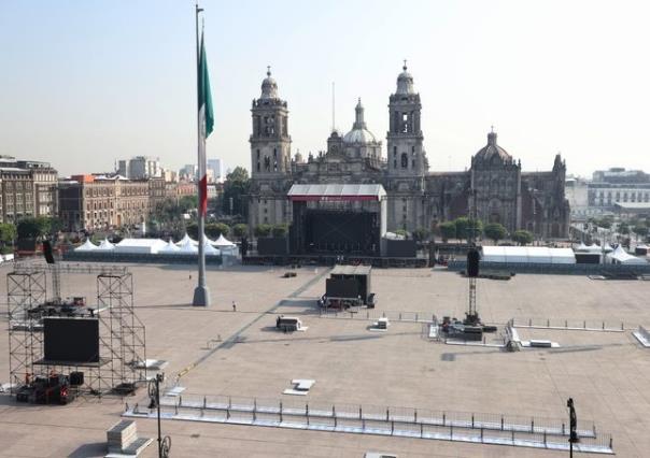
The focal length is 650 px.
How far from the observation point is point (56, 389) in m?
34.1

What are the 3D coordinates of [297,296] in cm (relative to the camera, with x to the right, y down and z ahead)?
(-282, 690, 6662)

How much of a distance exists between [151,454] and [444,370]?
19.1m

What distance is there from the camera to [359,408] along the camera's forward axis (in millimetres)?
31531

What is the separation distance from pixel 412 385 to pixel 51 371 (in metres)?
20.5

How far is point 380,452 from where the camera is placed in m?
27.8

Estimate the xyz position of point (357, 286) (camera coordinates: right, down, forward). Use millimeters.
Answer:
(3045, 5341, 60250)

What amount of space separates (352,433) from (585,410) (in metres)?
12.3

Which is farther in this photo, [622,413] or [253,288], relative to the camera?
[253,288]

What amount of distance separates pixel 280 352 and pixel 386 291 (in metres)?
27.1

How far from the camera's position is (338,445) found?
93.5ft

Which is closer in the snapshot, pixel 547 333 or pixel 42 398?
pixel 42 398

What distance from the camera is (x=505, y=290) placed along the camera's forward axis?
70188 mm

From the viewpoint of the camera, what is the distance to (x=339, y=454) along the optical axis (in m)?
27.6

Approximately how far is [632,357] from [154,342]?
3261 cm

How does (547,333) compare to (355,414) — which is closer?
(355,414)

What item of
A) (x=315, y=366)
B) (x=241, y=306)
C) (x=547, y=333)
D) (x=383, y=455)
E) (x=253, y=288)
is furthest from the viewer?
(x=253, y=288)

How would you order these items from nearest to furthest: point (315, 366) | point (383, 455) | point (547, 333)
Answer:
point (383, 455) < point (315, 366) < point (547, 333)

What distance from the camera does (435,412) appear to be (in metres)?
32.4

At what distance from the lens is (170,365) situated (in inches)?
1607

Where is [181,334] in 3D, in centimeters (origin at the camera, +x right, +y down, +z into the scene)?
(-1082, 798, 4891)

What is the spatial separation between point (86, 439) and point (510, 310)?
1601 inches

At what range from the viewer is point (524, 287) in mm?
72312
